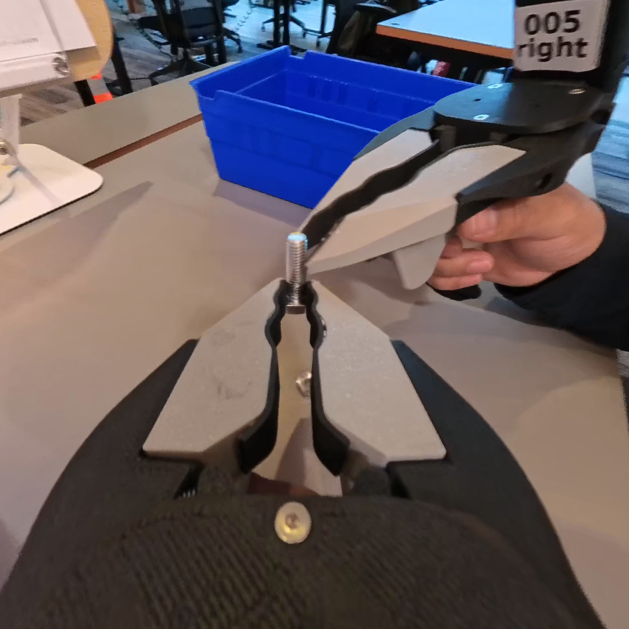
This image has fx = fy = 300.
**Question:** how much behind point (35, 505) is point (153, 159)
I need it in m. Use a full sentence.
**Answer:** Taking point (35, 505) as the reference, point (153, 159) is farther away by 0.235 m.

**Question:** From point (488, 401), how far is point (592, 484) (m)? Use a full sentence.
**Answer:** Point (488, 401) and point (592, 484) are 0.069 m apart.

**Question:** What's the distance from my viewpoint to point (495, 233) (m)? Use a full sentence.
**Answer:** The camera depth at point (495, 233) is 0.159 m.

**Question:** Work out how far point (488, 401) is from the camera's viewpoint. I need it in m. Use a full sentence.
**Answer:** The image puts point (488, 401) at a depth of 0.231 m.

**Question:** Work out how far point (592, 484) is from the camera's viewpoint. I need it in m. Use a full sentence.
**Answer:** Point (592, 484) appears at a camera distance of 0.203 m.

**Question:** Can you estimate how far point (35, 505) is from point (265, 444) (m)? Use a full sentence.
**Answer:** Measured in 3D, the distance from point (265, 444) to point (35, 505) is 0.179 m.

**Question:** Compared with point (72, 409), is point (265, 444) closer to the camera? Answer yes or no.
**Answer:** Yes.

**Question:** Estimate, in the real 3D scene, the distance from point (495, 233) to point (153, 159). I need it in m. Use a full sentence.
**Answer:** The segment joining point (495, 233) and point (153, 159) has a length of 0.421 m.

